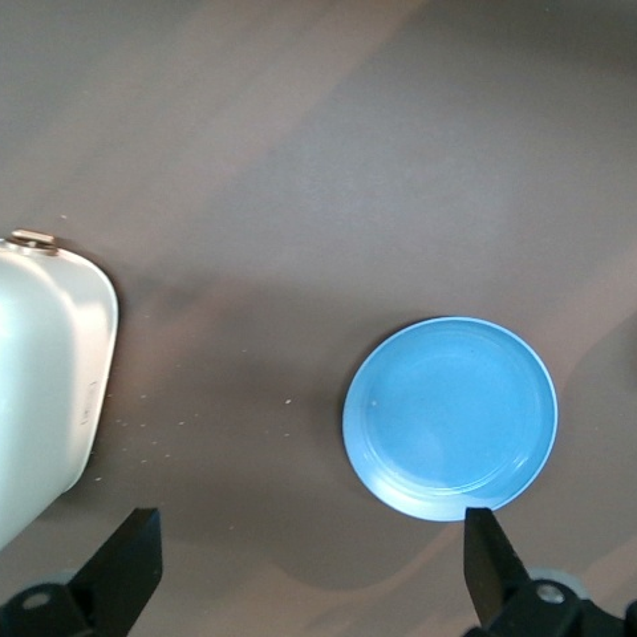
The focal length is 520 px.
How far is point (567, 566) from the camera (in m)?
0.538
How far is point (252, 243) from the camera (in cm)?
46.3
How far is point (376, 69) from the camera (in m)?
0.441
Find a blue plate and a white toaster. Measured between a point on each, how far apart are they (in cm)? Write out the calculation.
Blue plate: at (450, 414), depth ≈ 49.6 cm
White toaster: at (16, 312), depth ≈ 31.9 cm
Gap in the image plane ≈ 32.0 cm
Depth gap = 49.6 − 31.9 = 17.7 cm
Straight-line distance = √(gap in the image plane² + depth gap²) = √(32.0² + 17.7²) = 36.6 cm
